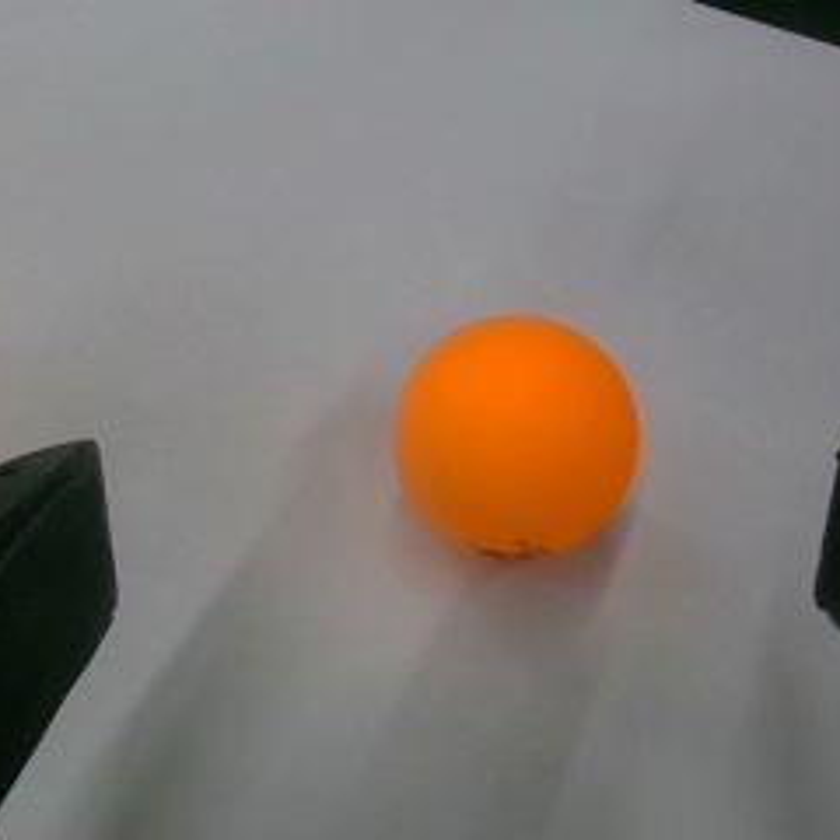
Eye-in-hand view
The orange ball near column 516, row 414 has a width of 4 cm.
